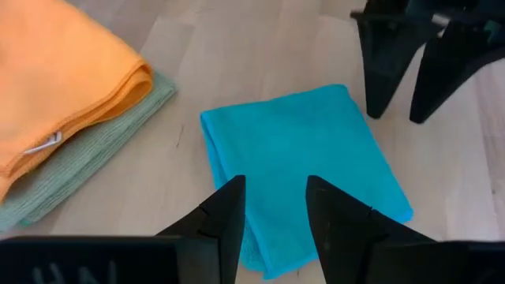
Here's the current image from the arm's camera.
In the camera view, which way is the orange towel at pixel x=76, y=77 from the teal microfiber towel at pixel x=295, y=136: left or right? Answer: left
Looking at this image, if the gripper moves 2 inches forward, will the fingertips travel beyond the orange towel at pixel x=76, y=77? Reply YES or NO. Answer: NO
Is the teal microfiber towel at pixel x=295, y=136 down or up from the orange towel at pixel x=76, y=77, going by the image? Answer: down
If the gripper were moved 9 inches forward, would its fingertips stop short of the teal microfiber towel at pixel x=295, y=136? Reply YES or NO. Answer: NO
